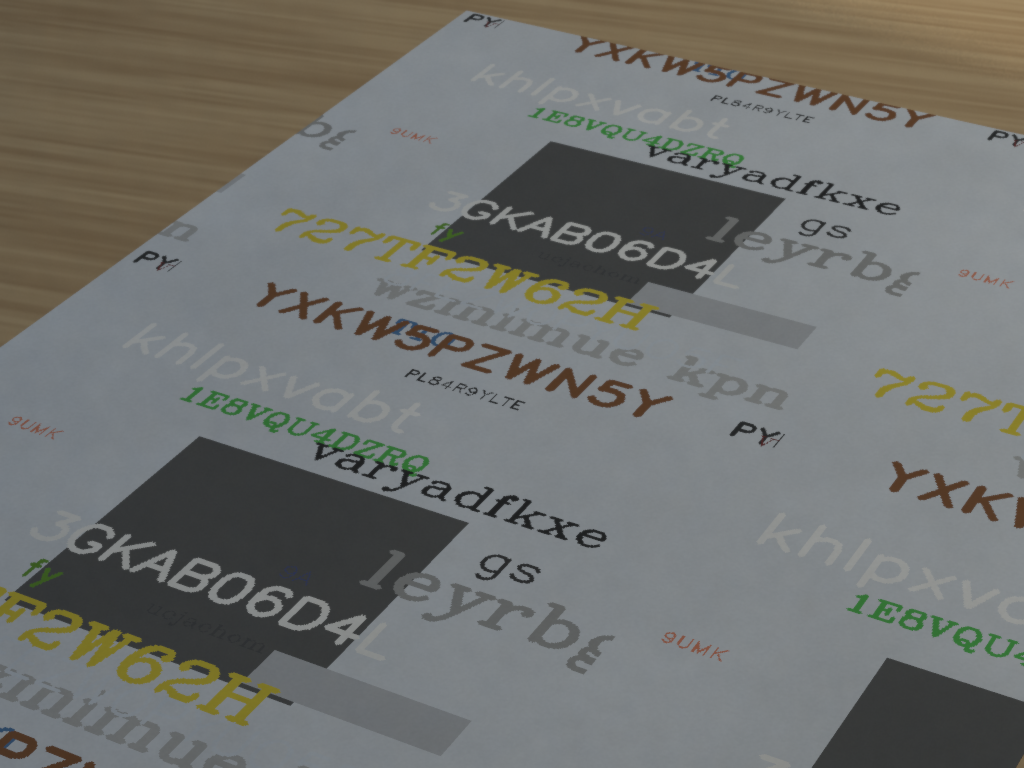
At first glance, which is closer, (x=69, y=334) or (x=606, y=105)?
(x=69, y=334)

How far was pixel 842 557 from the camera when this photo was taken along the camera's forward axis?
41.6cm

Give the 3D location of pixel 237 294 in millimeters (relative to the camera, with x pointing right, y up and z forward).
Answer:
(-54, 18, 492)

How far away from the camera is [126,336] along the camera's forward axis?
18.84 inches

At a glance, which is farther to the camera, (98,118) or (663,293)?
(98,118)

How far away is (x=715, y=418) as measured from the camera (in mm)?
452

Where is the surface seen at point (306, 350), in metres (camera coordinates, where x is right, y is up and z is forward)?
(-0.039, 0.006, 0.474)

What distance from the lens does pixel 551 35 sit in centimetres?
59.3

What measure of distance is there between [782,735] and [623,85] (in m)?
0.227

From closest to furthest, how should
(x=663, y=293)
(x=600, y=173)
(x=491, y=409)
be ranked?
(x=491, y=409)
(x=663, y=293)
(x=600, y=173)

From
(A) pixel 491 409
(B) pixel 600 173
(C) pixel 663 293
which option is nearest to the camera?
(A) pixel 491 409

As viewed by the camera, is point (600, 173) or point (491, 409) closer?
point (491, 409)

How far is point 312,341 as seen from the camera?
0.476 m

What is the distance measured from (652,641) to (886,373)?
0.303 feet

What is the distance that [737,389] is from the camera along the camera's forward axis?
1.511ft

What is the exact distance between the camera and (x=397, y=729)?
14.98 inches

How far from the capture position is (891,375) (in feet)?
1.523

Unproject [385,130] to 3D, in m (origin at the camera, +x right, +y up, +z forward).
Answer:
(-0.028, 0.056, 0.551)

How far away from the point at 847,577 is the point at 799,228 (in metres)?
0.119

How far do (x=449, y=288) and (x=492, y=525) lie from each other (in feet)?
0.264

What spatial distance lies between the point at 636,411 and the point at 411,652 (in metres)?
0.079

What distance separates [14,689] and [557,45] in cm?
25.2

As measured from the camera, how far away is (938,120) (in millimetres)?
553
